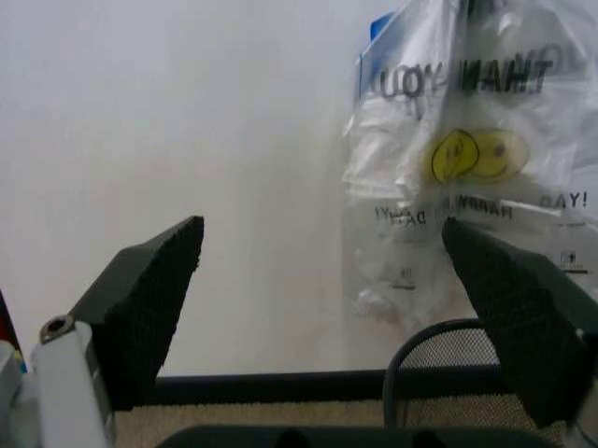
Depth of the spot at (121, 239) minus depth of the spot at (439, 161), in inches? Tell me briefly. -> About 3.7 in further away.
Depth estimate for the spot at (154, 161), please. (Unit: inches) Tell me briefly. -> About 19.3 in from the camera.
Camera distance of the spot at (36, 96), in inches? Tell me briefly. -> Roughly 18.3 in.
